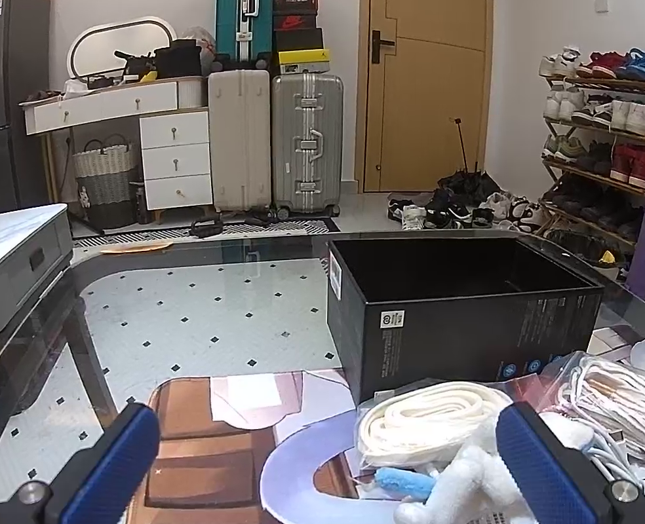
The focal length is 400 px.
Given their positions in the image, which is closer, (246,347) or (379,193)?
(246,347)

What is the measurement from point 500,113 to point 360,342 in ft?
8.816

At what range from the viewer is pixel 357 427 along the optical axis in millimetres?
199

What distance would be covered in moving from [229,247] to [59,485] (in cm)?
45.8

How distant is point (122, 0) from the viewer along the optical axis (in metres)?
1.774

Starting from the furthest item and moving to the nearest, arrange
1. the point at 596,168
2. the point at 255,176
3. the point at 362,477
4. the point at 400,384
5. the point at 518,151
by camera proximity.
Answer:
the point at 518,151, the point at 255,176, the point at 596,168, the point at 400,384, the point at 362,477

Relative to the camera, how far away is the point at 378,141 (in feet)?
8.068

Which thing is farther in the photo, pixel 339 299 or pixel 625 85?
pixel 625 85

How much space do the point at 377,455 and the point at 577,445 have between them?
95 millimetres

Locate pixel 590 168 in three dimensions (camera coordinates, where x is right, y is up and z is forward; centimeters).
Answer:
(116.6, 43.1, 144.5)

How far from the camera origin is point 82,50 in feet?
5.816

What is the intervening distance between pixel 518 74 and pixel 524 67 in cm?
7.8

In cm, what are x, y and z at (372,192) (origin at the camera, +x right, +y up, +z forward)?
(32.5, 45.7, 259.2)

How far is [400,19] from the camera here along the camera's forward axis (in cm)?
214.9

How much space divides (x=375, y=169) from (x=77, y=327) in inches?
93.37

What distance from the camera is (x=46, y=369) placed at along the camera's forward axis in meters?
0.268

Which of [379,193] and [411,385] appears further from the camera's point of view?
[379,193]

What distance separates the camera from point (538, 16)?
6.001 ft

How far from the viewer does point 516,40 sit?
2.081m

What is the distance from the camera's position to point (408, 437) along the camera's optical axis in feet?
0.594

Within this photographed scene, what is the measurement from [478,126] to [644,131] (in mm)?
1468

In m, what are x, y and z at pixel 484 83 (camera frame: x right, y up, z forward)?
(1.084, 1.229, 2.391)

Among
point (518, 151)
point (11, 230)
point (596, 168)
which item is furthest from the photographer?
point (518, 151)
